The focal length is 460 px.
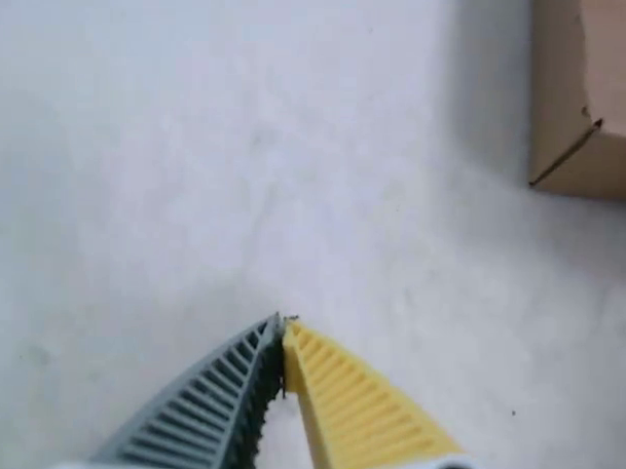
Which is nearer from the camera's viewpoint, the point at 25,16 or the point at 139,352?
the point at 139,352

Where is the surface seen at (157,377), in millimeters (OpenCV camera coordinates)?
(-47, 44, 141)

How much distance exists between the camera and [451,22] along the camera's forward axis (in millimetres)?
190

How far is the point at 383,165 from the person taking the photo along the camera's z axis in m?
0.167

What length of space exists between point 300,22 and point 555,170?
112 millimetres

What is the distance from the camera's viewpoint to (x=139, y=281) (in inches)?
5.96

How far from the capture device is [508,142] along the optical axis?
17.1 cm

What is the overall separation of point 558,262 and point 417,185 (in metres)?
0.053

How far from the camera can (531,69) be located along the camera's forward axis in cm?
17.9

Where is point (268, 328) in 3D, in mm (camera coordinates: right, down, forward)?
(-11, 24, 117)

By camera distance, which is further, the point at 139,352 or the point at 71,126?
the point at 71,126

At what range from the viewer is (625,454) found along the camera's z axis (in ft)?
0.447

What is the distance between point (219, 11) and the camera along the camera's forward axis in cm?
19.0

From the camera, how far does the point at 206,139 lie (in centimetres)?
17.0

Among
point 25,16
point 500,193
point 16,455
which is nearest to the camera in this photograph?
point 16,455

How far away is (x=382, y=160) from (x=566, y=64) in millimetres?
63

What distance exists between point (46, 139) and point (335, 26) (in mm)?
118

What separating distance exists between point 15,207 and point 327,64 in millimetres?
124

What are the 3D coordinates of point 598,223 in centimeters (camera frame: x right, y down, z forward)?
(9.8, -0.4, 16.1)

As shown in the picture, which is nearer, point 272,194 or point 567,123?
point 567,123

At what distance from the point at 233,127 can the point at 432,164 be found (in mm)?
74

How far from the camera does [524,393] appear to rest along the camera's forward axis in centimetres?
14.2

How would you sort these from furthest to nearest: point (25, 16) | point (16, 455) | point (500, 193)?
point (25, 16) > point (500, 193) > point (16, 455)
